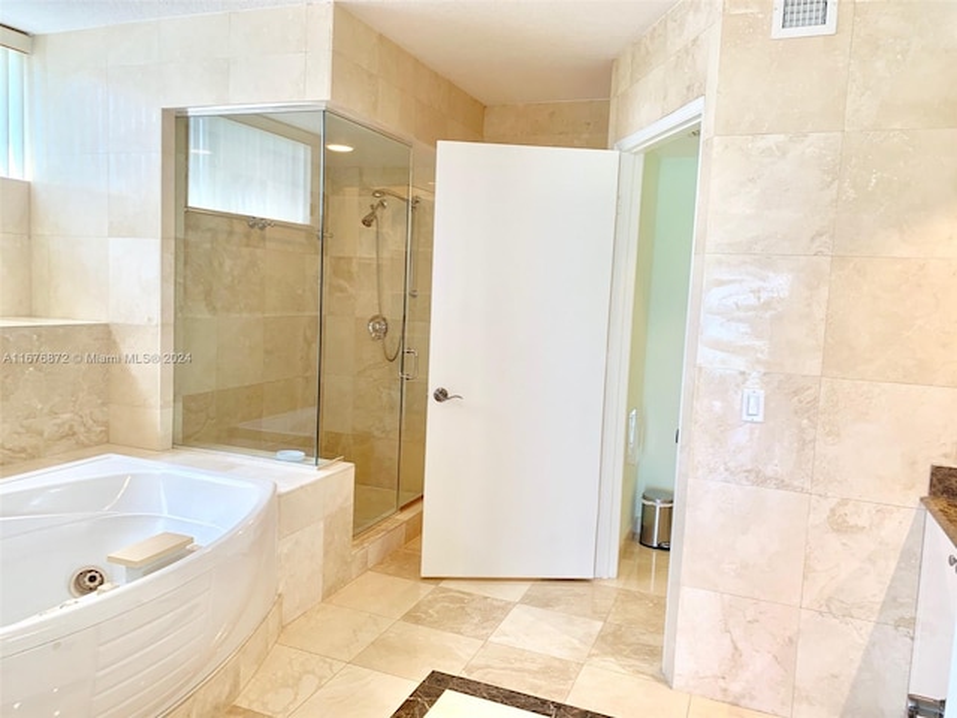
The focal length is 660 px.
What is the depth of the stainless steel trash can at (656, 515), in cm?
370.9
